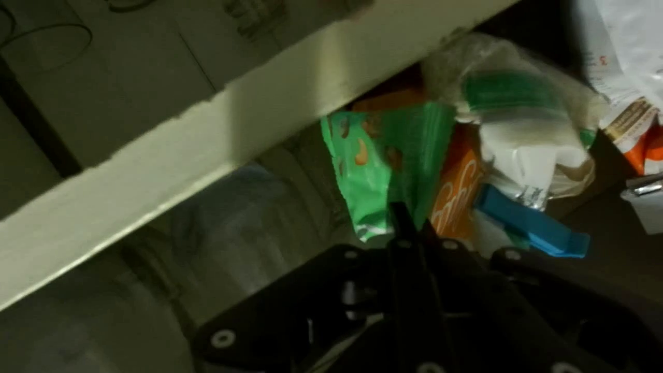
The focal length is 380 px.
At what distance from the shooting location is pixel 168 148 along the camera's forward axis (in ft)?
0.366

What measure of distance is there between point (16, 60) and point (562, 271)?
45.6 cm

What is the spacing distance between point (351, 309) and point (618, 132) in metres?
0.213

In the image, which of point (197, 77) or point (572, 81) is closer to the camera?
point (572, 81)

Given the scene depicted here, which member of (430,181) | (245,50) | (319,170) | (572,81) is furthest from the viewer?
(245,50)

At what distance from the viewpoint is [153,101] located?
38.1 centimetres

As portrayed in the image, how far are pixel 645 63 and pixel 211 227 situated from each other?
0.252 metres

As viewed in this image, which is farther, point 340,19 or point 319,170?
point 319,170

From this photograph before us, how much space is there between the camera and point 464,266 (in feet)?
0.371

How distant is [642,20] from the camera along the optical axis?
16.9 centimetres

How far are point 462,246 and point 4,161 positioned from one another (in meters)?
0.439

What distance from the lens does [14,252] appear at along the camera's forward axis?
0.114 meters

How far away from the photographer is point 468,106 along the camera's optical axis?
0.529ft

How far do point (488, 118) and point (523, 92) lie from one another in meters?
0.019

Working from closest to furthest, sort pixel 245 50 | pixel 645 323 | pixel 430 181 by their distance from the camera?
pixel 645 323
pixel 430 181
pixel 245 50

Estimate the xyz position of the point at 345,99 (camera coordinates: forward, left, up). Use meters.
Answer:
(0.116, -0.004, 0.027)

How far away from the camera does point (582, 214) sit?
468mm

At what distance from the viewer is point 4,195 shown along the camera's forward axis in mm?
373

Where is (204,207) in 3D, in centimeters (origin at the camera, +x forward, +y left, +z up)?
(25.2, 8.6, -1.3)

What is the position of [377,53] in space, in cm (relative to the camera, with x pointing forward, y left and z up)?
(11.3, -1.3, 4.0)

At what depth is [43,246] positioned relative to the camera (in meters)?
0.115

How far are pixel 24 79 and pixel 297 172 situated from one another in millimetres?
283
